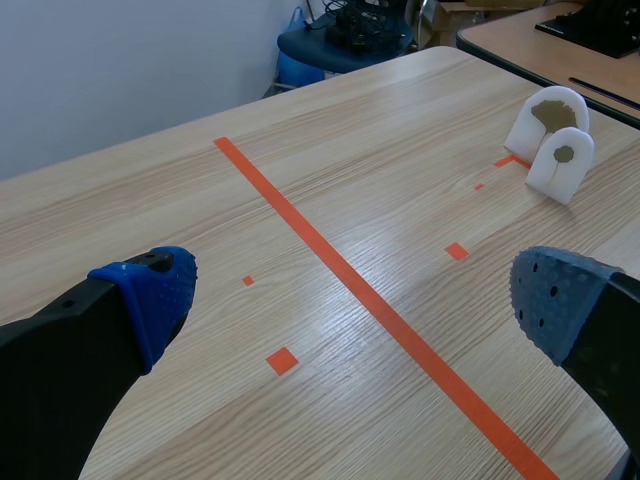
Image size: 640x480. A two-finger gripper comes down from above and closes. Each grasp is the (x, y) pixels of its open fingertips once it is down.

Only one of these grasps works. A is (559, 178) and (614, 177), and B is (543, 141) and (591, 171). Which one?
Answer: B

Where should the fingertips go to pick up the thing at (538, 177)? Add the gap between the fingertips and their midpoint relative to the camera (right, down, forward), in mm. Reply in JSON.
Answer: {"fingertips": [[541, 140], [593, 172]], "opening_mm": 69, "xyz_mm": [275, -104, 442]}

